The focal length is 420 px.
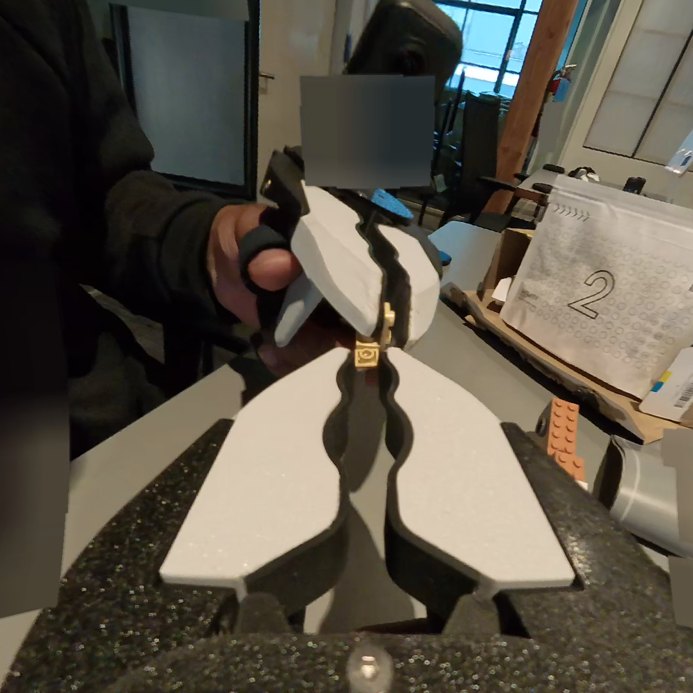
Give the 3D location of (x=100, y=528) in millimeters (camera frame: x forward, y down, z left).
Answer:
(185, 82, 109)

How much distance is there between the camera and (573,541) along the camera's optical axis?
0.07 m

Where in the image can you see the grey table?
[151, 456]

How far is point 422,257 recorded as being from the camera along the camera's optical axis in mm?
199

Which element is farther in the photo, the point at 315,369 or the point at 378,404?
the point at 378,404

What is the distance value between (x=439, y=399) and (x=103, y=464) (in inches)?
7.56

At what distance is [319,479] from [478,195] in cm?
223.5

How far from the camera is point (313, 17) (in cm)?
265.3

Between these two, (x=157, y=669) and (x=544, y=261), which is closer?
(x=157, y=669)

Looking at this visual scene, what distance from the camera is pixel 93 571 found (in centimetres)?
6.3

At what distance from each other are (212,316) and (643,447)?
1.085ft

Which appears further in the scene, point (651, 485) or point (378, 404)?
point (378, 404)

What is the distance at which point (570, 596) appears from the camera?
0.06 metres

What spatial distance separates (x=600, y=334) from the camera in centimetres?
35.0

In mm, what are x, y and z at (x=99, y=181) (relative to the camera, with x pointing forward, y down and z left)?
(349, -125, 190)

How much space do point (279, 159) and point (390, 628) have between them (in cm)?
21.3

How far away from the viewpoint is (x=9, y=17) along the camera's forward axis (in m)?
0.25

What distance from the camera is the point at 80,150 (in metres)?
0.33
